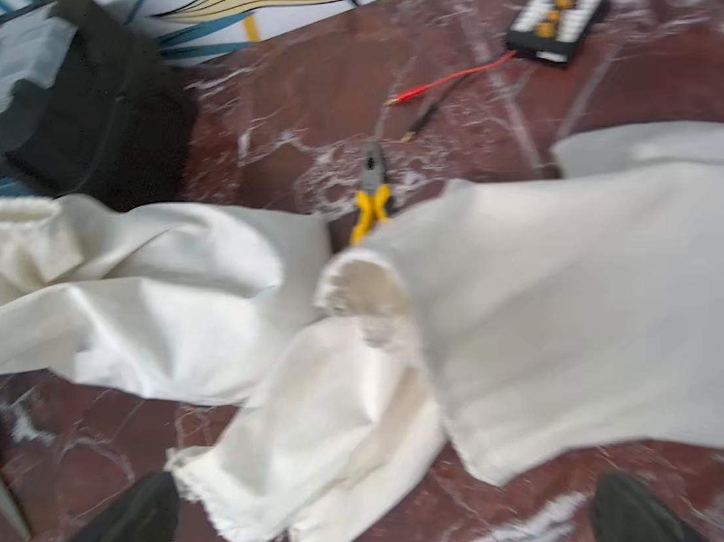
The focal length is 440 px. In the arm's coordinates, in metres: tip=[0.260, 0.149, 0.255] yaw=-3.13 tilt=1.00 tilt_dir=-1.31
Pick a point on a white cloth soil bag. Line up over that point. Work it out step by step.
White cloth soil bag: pixel (619, 301)
Where the gripper would land: (515, 498)
Error right in the picture ≈ 0.070 m
Error up in the picture ≈ 0.074 m
Picture right, in the arm's axes = (cos(yaw), sin(yaw)) = (cos(-3.13), sin(-3.13)) = (-1.000, -0.012)
Picture up, in the arm's axes = (-sin(yaw), cos(yaw)) = (0.012, -1.000)
Move = error right × picture right + error up × picture up = 0.070 × (-1.000, -0.012) + 0.074 × (0.012, -1.000) = (-0.069, -0.075) m
New position = tip + move = (0.260, 0.149) + (-0.069, -0.075) = (0.191, 0.074) m
Length of the move = √((-0.069)² + (-0.075)²) = 0.102 m
Already lined up (within 0.02 m)? 0.102 ≥ 0.02, so no
